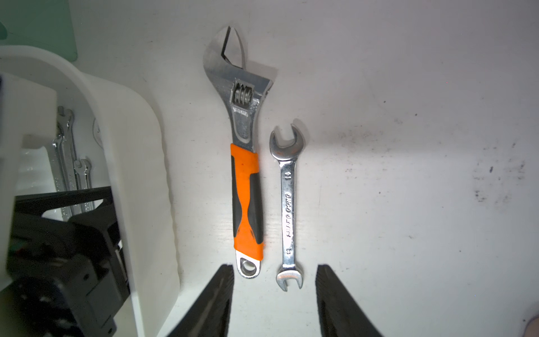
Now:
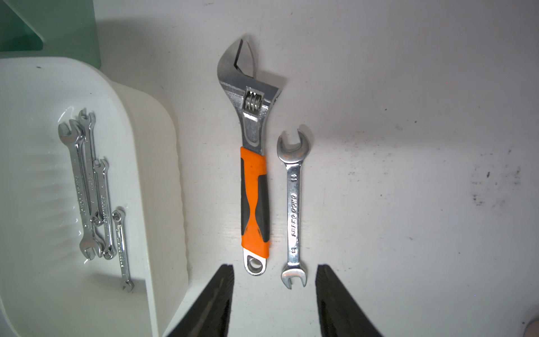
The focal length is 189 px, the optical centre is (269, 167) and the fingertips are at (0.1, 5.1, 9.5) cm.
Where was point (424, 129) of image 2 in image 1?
[424, 122]
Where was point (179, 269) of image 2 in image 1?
[169, 273]
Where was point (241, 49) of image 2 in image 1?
[228, 37]
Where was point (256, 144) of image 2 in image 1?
[247, 141]
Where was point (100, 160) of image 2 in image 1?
[81, 160]
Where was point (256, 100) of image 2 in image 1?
[246, 93]
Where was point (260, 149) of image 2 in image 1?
[251, 145]
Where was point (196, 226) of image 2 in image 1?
[186, 228]
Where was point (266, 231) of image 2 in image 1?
[259, 232]
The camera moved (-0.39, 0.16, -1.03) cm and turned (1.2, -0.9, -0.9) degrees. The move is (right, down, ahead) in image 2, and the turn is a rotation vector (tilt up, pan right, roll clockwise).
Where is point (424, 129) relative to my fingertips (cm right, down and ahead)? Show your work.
Match in image 1: (424, 122)
Lens distortion: small
Corrected for the turn = (424, 122) rotated by (-1.2, 0.9, 0.9) degrees = (429, 128)
Shift in x = 429 - 424 = 5 px, too small to triangulate
Estimated depth ≈ 15.5 cm
Right of the camera = (x - centre x) × depth / focal length = (424 - 269) × 15.5 / 189 = 12.7 cm
Down from the camera = (y - centre y) × depth / focal length = (129 - 167) × 15.5 / 189 = -3.1 cm
Offset = (right, down, depth) - fingertips = (12.7, -3.1, 15.5) - (0.1, 5.1, 9.5) = (12.6, -8.2, 6.0) cm
Is that point where the fingertips would close? no
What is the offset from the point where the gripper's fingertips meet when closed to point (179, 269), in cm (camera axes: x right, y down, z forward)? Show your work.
Match in image 1: (169, 273)
Lens distortion: small
Corrected for the turn = (169, 273) rotated by (-1.2, 0.9, 0.9) degrees = (170, 276)
Shift in x = 170 - 179 = -9 px, too small to triangulate
Estimated depth ≈ 19.3 cm
Right of the camera ≈ -9.2 cm
Down from the camera ≈ 9.7 cm
Offset = (right, down, depth) - fingertips = (-9.2, 9.7, 19.3) - (0.1, 5.1, 9.5) = (-9.3, 4.6, 9.8) cm
Is that point where the fingertips would close? no
